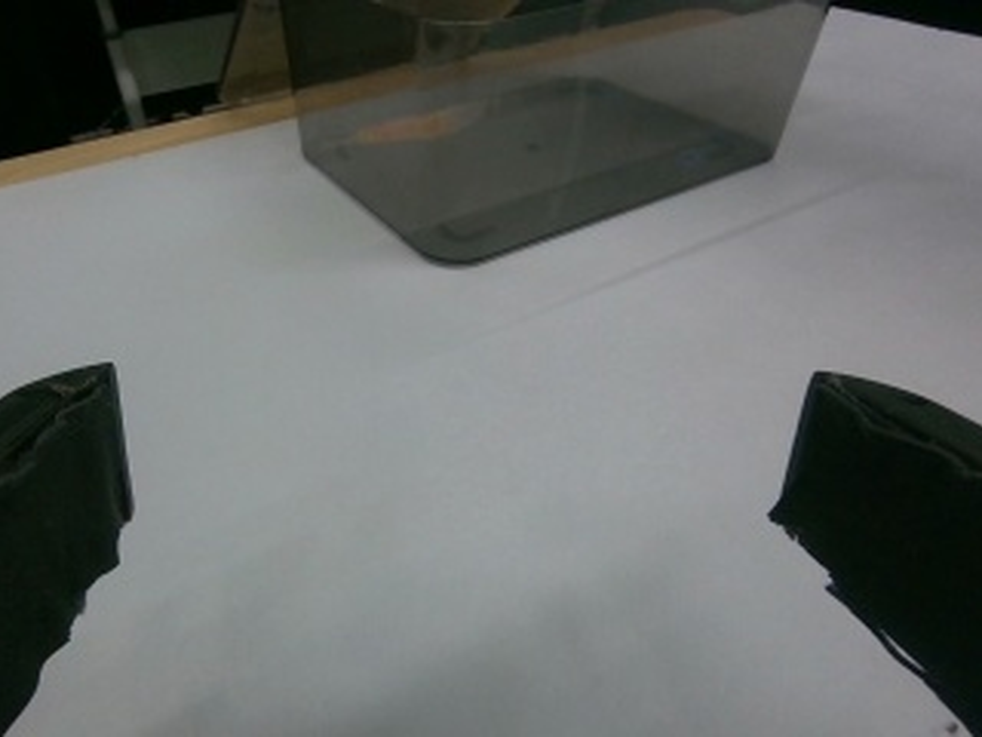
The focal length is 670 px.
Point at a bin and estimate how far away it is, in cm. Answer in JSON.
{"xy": [541, 130], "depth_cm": 26.8}
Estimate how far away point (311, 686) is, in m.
0.159
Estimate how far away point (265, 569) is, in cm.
18.3
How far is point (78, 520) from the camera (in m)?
0.076
